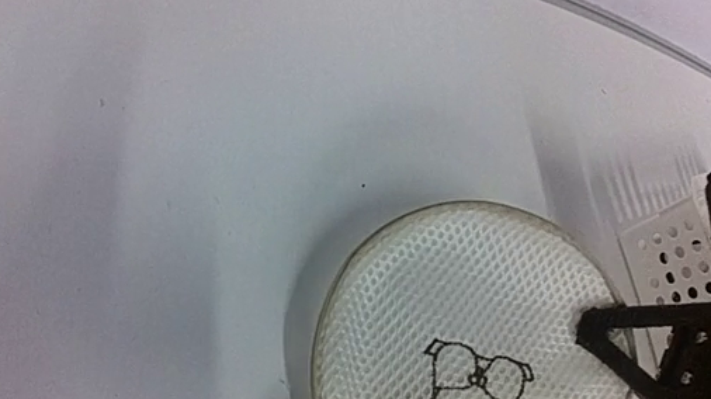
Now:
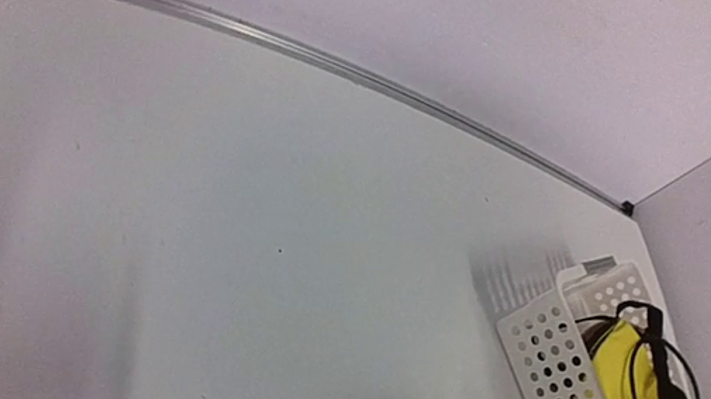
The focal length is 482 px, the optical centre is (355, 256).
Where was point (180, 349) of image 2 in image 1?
[247, 328]
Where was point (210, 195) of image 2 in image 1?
[267, 131]
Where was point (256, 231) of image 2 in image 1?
[329, 165]
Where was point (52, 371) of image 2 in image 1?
[102, 376]
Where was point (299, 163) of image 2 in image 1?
[376, 72]
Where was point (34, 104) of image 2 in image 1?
[45, 66]
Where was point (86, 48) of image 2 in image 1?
out of view
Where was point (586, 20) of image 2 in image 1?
out of view
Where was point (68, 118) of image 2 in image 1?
[86, 73]
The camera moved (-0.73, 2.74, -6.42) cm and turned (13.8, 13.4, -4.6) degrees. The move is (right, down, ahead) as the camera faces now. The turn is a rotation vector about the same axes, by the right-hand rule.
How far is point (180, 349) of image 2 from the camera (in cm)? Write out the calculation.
Same point in image 1: (247, 328)
Lens distortion: too large to triangulate
Depth by eye: about 26.3 cm
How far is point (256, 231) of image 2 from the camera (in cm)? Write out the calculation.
Same point in image 1: (329, 165)
Lens distortion: small
With the camera's turn undone = (329, 165) rotated by (-13.8, -13.4, 4.6) degrees = (216, 275)
Shift in y = 275 - 231 = 44 px
Pixels from centre = 275 - 256 = 19 px
Depth = (focal length * move down - pixels from centre * move ahead) / shift = (482 * 2.74 - 19 * (-6.42)) / 44 = (1320.68 - (-121.98)) / 44 = 1442.66 / 44 = 32.8 cm
